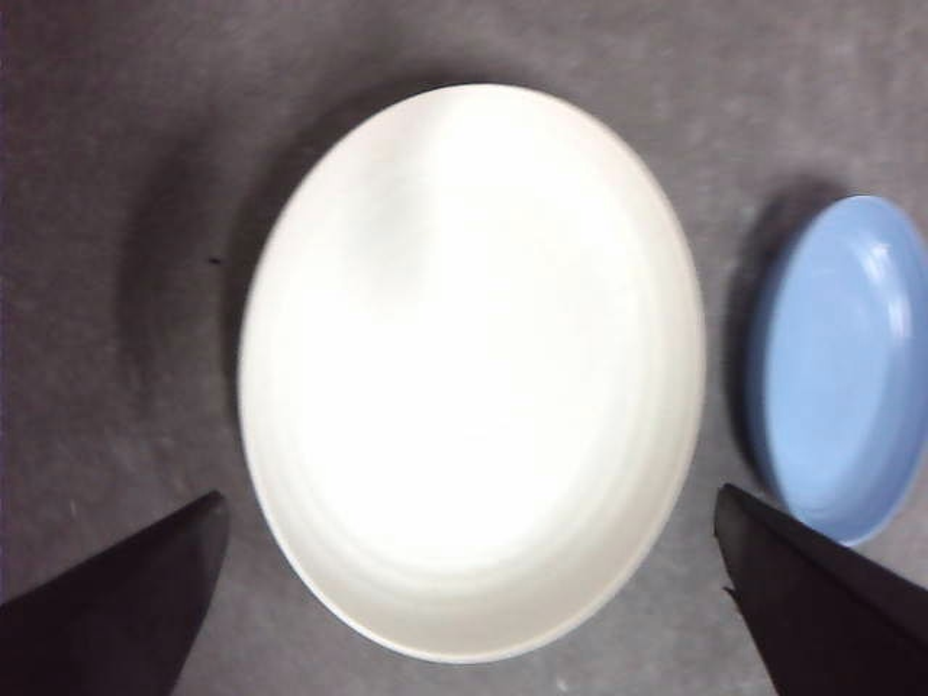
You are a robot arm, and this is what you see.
Straight-line range from the fingertips to the white plate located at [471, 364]: 14 cm.
